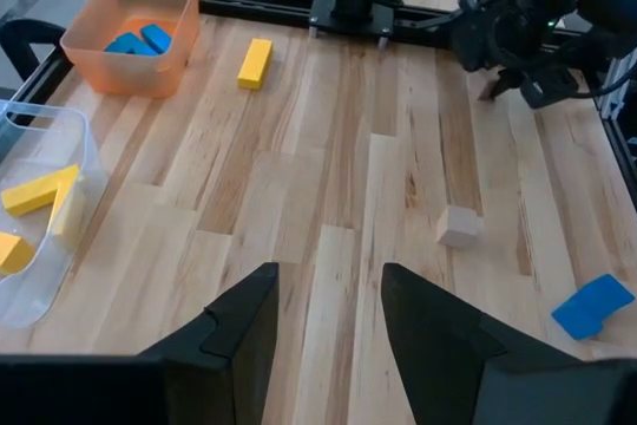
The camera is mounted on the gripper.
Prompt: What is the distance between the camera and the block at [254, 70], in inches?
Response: 19.8 in

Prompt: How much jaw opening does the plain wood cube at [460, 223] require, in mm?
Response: 40 mm

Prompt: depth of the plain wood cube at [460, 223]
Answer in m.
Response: 0.378 m

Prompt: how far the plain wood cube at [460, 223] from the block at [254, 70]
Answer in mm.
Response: 324 mm

